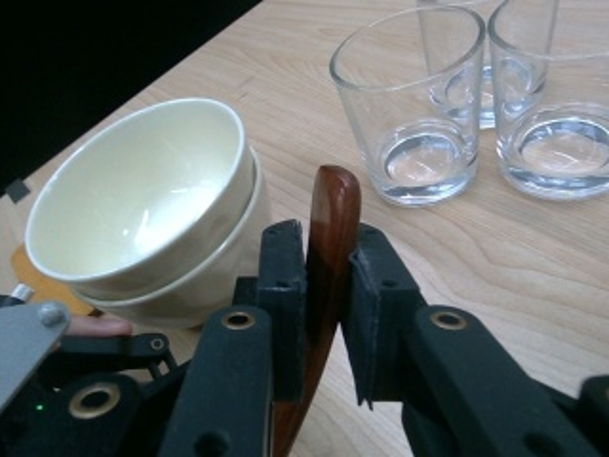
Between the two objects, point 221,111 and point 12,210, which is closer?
point 221,111

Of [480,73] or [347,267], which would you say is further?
[480,73]

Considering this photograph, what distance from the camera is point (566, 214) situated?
0.21 meters

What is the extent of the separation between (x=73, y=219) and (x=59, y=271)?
47mm

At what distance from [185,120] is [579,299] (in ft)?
0.71

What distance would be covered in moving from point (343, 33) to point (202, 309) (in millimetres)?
330

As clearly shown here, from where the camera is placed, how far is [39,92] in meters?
0.66

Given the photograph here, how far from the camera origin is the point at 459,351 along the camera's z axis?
62mm

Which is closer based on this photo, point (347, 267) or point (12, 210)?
point (347, 267)

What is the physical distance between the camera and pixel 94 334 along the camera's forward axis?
173 mm

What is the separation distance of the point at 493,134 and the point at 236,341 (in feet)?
0.81

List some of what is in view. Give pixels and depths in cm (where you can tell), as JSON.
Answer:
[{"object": "stacked cream bowls", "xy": [153, 204], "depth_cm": 25.6}, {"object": "dark wooden spoon", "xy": [330, 237], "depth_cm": 8.9}, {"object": "glasses", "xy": [413, 105]}]

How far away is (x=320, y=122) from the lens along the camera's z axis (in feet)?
1.08

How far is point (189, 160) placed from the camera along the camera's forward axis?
25.0 centimetres

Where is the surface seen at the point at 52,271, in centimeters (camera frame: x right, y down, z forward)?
(-11.0, 1.9, 17.4)

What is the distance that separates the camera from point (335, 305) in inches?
3.51

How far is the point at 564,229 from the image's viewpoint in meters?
0.21

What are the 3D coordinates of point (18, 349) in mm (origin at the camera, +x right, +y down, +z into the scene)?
(-78, 33, 108)
